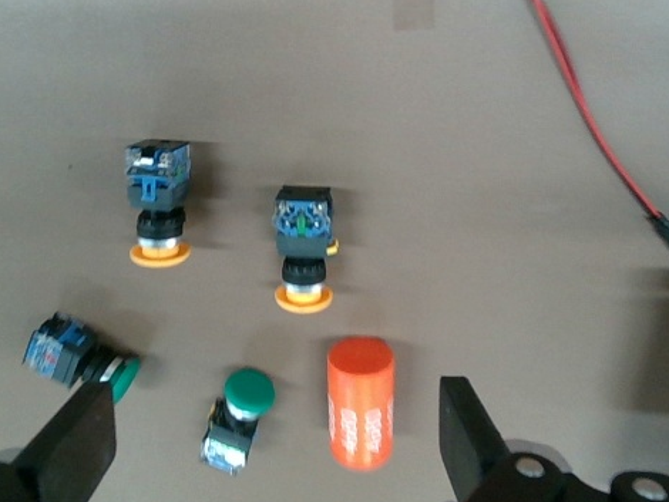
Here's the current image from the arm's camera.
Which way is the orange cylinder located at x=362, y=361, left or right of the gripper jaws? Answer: Right
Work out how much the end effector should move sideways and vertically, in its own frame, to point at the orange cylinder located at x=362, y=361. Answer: Right by 1.7 inches; down by 3.1 inches
